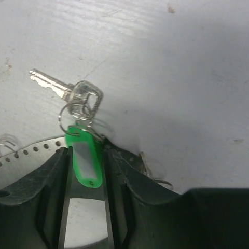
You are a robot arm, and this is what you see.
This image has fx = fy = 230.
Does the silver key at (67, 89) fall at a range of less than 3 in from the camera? No
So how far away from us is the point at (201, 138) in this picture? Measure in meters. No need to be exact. 0.15 m
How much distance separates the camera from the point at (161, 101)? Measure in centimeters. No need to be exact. 15 cm
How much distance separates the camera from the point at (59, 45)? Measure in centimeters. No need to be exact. 14 cm
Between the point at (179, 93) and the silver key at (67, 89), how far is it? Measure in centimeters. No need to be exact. 7 cm
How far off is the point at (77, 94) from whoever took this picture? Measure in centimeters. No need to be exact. 15 cm
